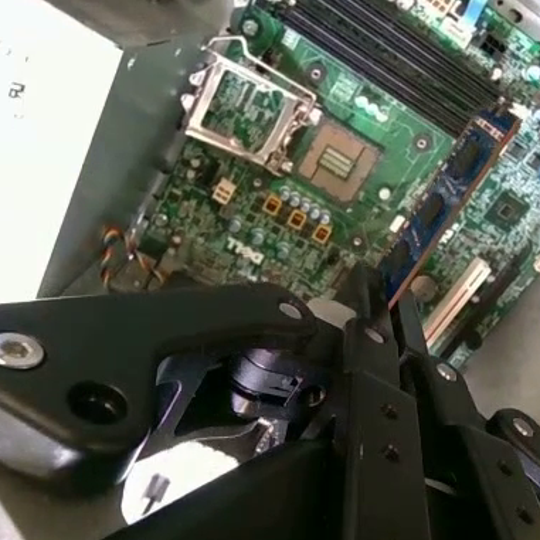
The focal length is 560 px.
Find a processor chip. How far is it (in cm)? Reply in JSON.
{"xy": [336, 163], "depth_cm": 35.0}
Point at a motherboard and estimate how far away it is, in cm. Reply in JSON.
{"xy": [384, 125], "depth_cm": 33.9}
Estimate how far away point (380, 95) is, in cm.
33.1
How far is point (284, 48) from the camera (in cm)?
31.8
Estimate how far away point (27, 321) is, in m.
0.07
